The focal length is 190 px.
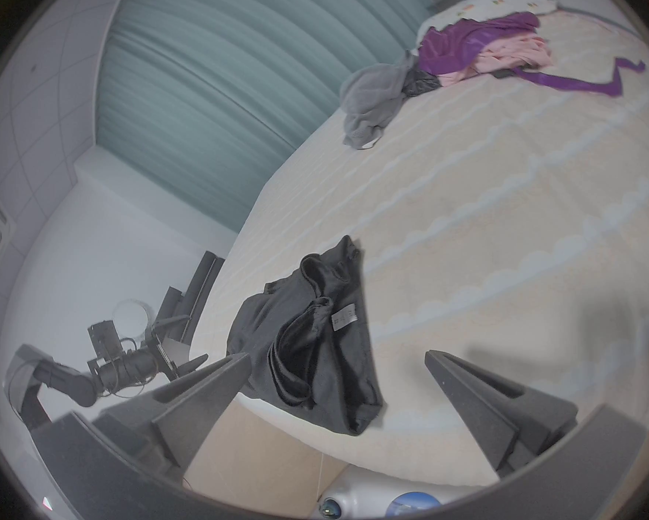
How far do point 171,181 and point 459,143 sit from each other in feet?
9.39

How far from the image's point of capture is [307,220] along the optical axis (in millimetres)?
406

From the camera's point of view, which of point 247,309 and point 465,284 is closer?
point 465,284

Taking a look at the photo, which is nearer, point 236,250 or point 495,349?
point 495,349

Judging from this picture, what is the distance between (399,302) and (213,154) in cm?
220.6

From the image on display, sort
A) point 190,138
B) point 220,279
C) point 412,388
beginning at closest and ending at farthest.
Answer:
1. point 412,388
2. point 220,279
3. point 190,138

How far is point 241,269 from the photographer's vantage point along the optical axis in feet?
2.21

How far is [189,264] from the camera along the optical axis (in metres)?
2.23

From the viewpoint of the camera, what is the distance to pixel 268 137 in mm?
1496

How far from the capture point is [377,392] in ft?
0.43

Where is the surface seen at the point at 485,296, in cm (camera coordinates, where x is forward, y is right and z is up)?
(10.6, 11.1, -2.5)

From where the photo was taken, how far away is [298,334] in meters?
0.19

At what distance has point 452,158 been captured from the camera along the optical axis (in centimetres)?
18.1

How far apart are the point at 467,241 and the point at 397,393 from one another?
0.435 feet

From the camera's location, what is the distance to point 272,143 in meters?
1.54

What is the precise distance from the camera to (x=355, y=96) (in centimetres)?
34.5

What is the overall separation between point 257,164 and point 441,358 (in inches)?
81.01

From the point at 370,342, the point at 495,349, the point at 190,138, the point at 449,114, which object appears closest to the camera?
the point at 495,349

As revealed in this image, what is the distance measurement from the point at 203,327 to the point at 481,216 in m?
1.01

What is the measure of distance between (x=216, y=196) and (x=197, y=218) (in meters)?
0.49

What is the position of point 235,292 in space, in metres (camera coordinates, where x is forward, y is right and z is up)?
(0.587, -0.288, -0.103)

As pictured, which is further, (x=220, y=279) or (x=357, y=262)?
(x=220, y=279)

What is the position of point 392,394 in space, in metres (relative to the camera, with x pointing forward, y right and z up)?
(0.123, 0.051, -0.103)
